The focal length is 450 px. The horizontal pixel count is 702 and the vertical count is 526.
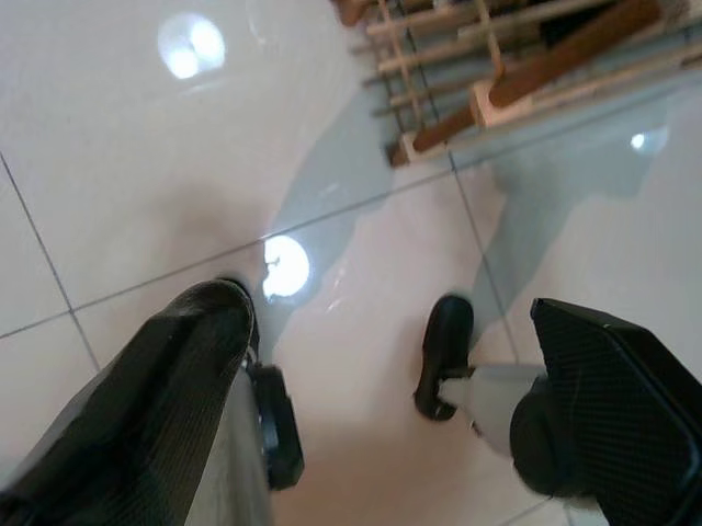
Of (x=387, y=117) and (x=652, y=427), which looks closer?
(x=652, y=427)

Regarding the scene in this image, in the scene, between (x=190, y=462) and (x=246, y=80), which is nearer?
(x=190, y=462)

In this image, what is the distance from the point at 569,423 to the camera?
0.09 metres

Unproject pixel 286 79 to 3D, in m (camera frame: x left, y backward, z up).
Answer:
(0.097, -0.611, 0.262)

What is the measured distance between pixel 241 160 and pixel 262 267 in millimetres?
152

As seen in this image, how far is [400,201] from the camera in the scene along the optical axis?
662 mm

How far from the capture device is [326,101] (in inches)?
24.60

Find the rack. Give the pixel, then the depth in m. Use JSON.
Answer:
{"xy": [495, 99], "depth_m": 0.393}

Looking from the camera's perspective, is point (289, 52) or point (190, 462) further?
point (289, 52)

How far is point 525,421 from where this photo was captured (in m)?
0.38

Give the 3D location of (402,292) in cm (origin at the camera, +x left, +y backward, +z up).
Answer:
(-6.8, -67.3, -3.6)

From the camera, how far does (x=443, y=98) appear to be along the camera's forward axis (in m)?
0.69

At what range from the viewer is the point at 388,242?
66.5 centimetres

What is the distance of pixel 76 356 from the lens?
1.928 feet

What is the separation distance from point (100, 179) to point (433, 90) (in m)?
0.49

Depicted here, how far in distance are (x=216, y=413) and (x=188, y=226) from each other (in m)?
0.56

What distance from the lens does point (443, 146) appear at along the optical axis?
1.954ft

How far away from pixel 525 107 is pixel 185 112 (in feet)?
1.41
